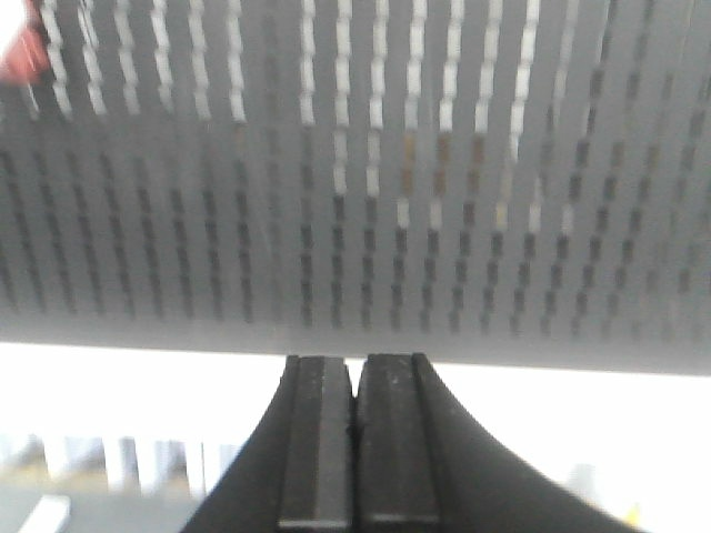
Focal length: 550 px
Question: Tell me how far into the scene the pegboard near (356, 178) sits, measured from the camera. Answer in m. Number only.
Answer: 0.262

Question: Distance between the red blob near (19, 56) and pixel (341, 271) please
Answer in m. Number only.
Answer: 0.174

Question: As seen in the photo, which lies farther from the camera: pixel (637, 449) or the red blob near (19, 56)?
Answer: pixel (637, 449)

